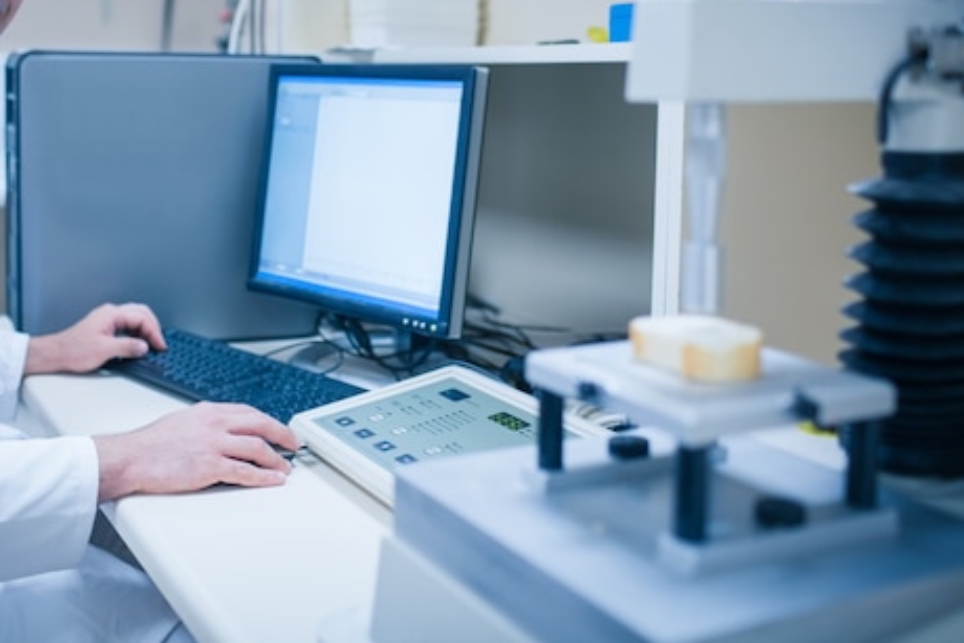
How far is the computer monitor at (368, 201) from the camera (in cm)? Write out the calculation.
Opposite edges: (420, 64), (420, 335)
Physical span ≈ 33.6 cm
Span in pixels = 335 − 64 = 271 px
Focal length ≈ 1090 px
Depth = focal length × physical span / span in pixels = 1090 × 33.6 / 271 = 135.1 cm
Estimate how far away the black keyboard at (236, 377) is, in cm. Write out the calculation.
Opposite edges: (107, 366), (364, 391)
Physical span ≈ 30.5 cm
Span in pixels = √((364 − 107)² + (391 − 366)²) = 258 px
Depth = focal length × physical span / span in pixels = 1090 × 30.5 / 258 = 128.9 cm
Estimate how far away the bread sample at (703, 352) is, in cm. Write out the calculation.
Opposite edges: (631, 344), (760, 351)
Physical span ≈ 6.9 cm
Span in pixels = √((760 − 631)² + (351 − 344)²) = 129 px
Depth = focal length × physical span / span in pixels = 1090 × 6.9 / 129 = 58.3 cm
